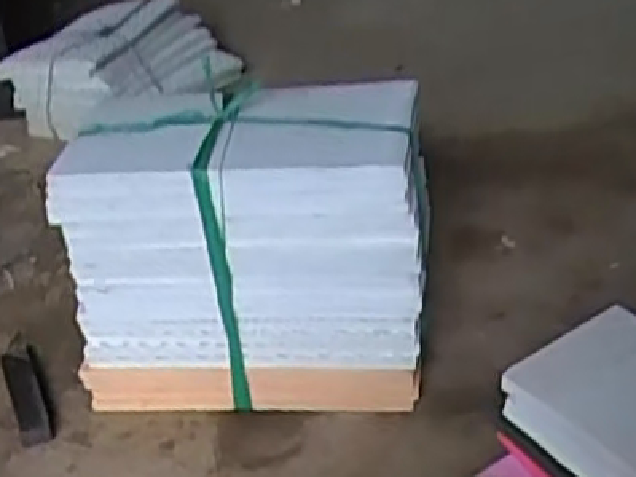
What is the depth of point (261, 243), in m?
0.838
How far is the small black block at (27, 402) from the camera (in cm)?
93.8
